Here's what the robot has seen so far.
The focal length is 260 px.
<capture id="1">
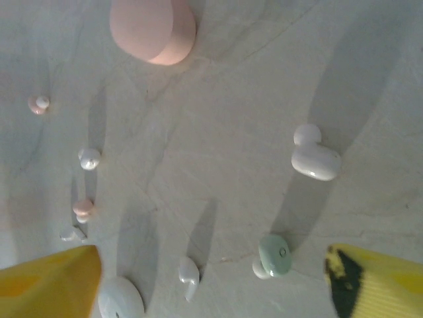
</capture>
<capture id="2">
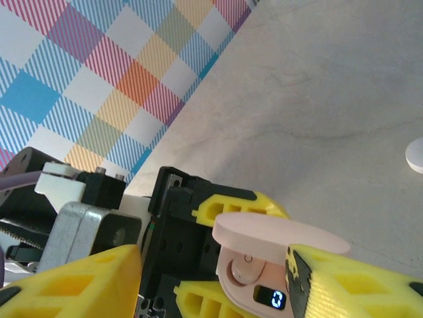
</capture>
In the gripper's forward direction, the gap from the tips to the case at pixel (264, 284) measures 1.9 centimetres.
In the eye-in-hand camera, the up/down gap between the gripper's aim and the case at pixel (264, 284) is 3.9 centimetres down.
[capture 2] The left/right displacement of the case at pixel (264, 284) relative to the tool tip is 2.6 centimetres to the right.
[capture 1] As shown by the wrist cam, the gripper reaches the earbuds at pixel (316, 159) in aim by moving up.
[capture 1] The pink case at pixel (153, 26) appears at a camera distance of 14.5 centimetres.
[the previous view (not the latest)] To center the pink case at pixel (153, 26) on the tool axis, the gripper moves 3.3 centimetres to the left and 7.5 centimetres up.
